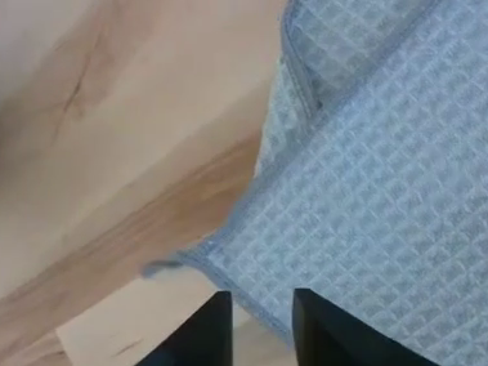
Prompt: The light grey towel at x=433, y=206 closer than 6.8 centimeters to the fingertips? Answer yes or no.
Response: No.

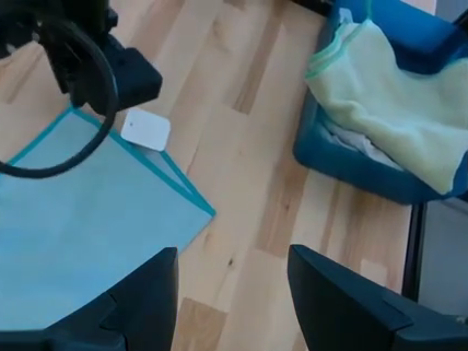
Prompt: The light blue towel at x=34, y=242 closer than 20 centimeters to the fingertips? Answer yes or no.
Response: No.

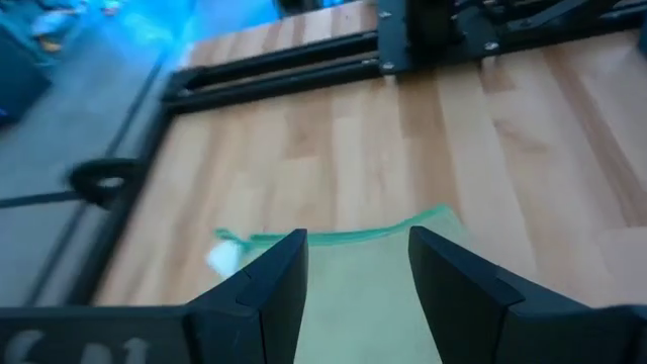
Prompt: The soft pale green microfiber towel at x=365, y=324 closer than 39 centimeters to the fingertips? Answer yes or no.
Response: Yes.

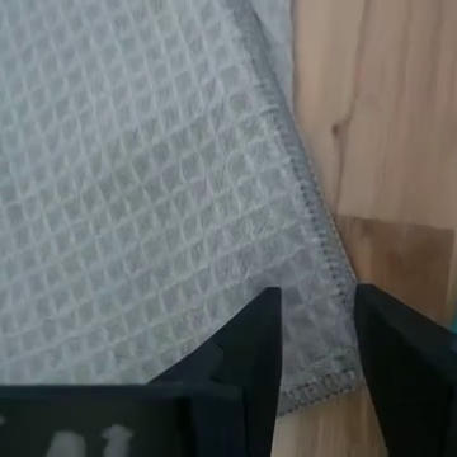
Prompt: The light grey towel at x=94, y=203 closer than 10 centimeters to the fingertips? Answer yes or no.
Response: Yes.

